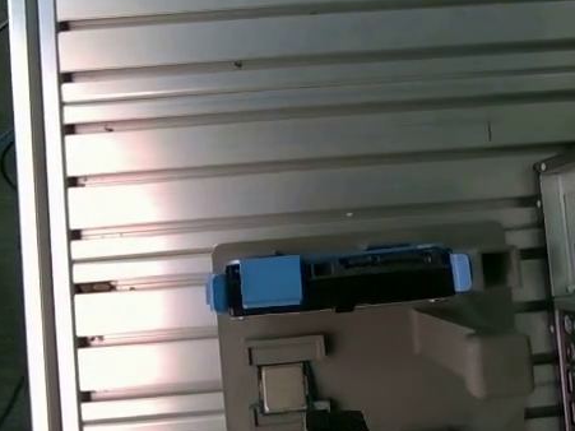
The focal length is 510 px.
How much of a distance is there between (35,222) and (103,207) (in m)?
0.05

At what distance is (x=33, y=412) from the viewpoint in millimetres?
363

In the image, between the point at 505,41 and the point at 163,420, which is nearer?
the point at 163,420

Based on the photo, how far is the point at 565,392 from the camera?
353 mm

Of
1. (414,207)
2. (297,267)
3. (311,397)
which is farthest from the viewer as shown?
(414,207)

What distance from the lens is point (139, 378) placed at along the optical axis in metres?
0.37

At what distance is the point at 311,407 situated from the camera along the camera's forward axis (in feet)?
1.14

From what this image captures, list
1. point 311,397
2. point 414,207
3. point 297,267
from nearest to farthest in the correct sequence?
1. point 297,267
2. point 311,397
3. point 414,207

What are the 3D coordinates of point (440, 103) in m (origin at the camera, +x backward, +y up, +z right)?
(-0.386, 0.085, 0.116)

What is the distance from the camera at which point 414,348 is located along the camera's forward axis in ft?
1.19

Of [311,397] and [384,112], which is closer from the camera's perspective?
[311,397]

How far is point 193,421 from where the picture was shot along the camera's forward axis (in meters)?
0.37

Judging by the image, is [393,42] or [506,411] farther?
[393,42]

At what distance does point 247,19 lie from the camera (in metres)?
0.39

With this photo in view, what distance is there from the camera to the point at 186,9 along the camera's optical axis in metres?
0.39

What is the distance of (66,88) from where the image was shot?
0.39m

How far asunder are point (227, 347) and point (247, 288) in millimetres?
161

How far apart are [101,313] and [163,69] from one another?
0.618 feet

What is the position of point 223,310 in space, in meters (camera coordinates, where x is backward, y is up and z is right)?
(-0.210, -0.040, -0.026)

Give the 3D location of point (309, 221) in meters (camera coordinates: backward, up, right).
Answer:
(-0.379, -0.005, 0.016)

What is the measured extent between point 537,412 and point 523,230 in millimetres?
137

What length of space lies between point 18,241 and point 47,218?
904mm
